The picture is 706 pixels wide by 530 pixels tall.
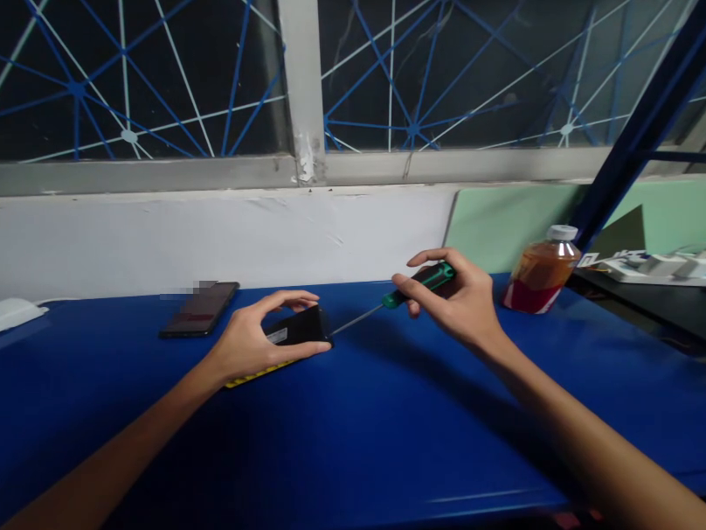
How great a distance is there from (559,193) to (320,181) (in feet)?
1.39

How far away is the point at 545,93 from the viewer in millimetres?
484

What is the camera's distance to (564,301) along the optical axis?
651 mm

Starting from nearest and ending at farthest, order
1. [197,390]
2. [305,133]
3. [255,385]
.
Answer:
[197,390]
[255,385]
[305,133]

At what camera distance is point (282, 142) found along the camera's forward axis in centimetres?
43.7

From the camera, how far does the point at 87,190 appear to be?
0.42 meters

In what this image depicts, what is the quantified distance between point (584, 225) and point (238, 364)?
634 millimetres

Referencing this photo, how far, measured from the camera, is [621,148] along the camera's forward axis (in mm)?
425

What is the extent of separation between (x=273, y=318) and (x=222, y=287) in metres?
0.22

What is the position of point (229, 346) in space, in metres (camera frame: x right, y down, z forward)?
(-0.114, 0.099, 0.242)

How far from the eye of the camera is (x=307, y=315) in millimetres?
332

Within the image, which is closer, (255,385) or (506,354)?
(506,354)

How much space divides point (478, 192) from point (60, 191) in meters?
0.72

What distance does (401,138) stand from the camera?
49.9cm

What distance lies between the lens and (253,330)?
252mm

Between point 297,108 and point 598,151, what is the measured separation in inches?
24.09

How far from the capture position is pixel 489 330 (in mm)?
246

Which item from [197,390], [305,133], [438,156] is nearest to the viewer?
[197,390]

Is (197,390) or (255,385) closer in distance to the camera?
(197,390)

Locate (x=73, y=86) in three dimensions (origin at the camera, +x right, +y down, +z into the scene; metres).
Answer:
(-0.396, -0.332, 0.337)

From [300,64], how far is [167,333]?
21.41 inches

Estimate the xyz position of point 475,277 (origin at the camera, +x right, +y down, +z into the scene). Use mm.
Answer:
(106, 14, 246)

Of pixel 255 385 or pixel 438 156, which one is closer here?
pixel 255 385
